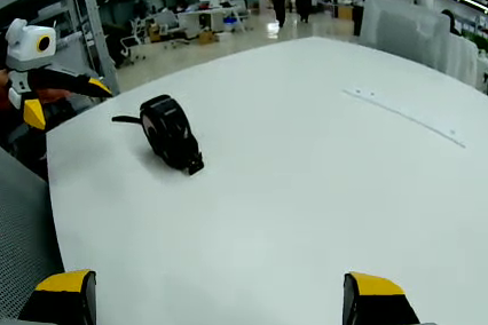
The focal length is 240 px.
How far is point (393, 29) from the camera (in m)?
0.776
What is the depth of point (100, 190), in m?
0.314
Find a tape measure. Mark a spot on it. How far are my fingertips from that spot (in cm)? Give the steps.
Where the fingertips would meet: pixel (228, 264), depth ≈ 12.5 cm
Tape measure: pixel (170, 131), depth ≈ 30.6 cm
Ahead = object depth - fingertip depth = 30.6 - 12.5 = 18.1 cm
Right of the fingertips ≈ -6.9 cm
Down from the fingertips ≈ -9.1 cm
Straight-line distance = √(ahead² + right² + down²) = √(18.1² + (-6.9)² + (-9.1)²) = 21.4 cm
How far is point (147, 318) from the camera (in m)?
0.160
